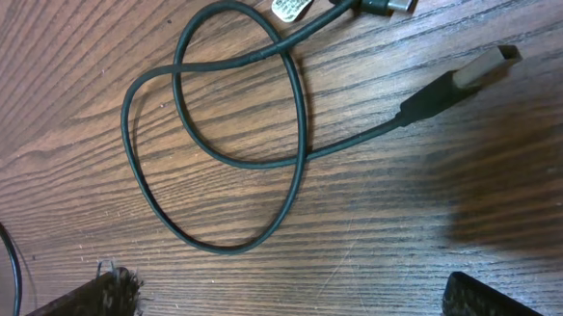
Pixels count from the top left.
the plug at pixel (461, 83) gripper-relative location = 2 inches to the right; 2 inches up; 1 inch forward.
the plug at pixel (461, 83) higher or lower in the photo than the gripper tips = Higher.
